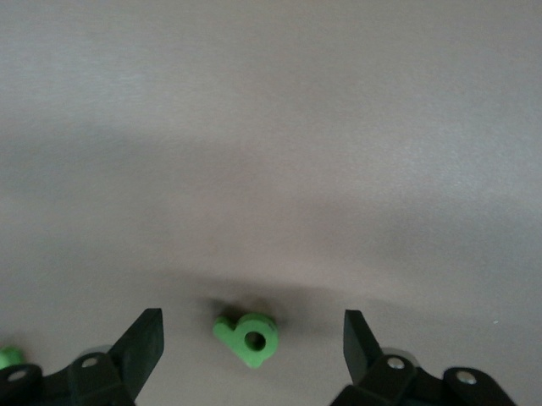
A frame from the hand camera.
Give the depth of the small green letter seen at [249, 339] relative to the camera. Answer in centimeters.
About 16.8 centimeters from the camera.
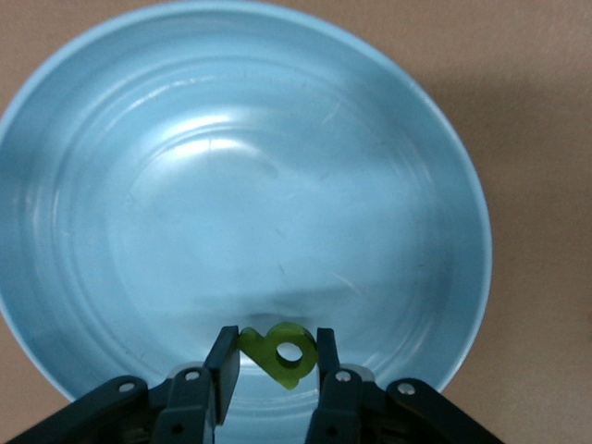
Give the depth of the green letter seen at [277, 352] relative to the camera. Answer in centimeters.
About 15.4 centimeters from the camera.
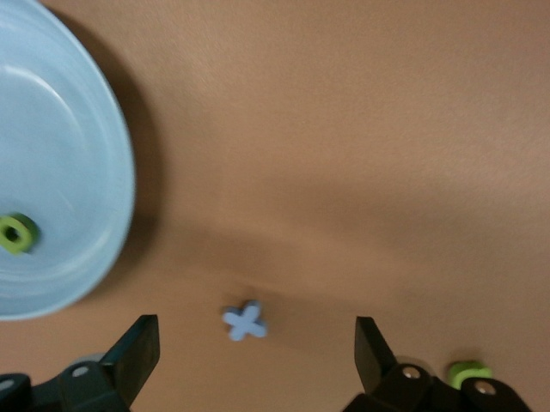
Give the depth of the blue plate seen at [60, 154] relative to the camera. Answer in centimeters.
About 20.3 centimeters from the camera.
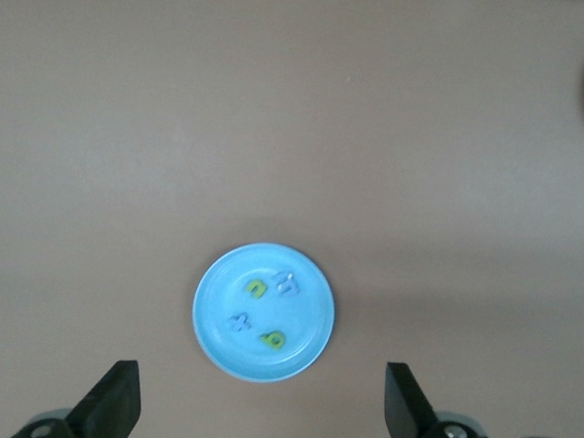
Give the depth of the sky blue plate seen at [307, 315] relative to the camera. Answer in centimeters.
About 61.0 centimeters from the camera.
